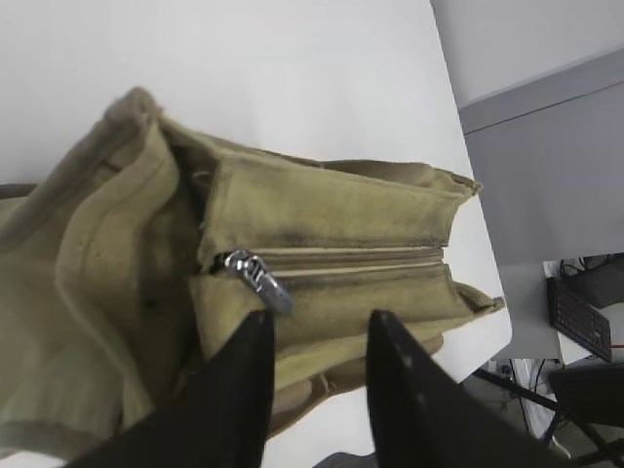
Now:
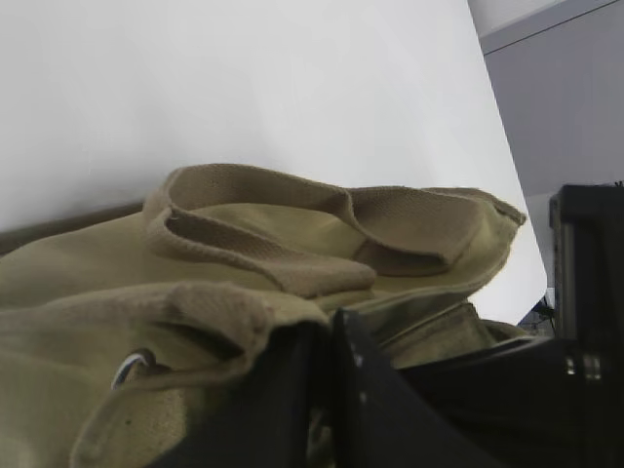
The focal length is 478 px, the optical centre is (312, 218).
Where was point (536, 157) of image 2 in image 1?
[508, 229]
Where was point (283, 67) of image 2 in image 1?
[302, 90]
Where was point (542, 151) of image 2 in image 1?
[514, 223]
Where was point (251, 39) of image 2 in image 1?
[280, 63]
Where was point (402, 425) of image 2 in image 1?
on the gripper
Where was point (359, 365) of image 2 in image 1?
on the gripper
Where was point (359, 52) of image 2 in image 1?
[362, 94]
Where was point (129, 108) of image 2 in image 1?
[187, 88]
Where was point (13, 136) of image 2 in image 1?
[104, 85]
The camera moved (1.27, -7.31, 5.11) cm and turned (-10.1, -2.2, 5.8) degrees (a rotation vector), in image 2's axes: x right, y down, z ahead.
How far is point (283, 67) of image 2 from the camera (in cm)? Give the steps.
Same point in image 1: (302, 90)
Lens distortion: small
With the camera's turn undone = (302, 90) rotated by (10.1, 2.2, -5.8) degrees = (302, -5)
Disparity in y = -5 - 67 = -72 px
Pixels from centre = -5 - 218 = -223 px
Depth = (focal length * move down - pixels from centre * move ahead) / disparity = (478 * (-7.31) - (-223) * 5.11) / (-72) = (-3494.18 - (-1139.53)) / (-72) = -2354.65 / (-72) = 32.7 cm
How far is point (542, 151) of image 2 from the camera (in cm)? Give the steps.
Same point in image 1: (514, 223)
Lens distortion: small
With the camera's turn undone = (514, 223) rotated by (10.1, 2.2, -5.8) degrees = (535, 115)
Disparity in y = 115 - 151 = -36 px
Pixels from centre = 115 - 218 = -103 px
Depth = (focal length * move down - pixels from centre * move ahead) / disparity = (478 * (-7.31) - (-103) * 5.11) / (-36) = (-3494.18 - (-526.33)) / (-36) = -2967.85 / (-36) = 82.4 cm
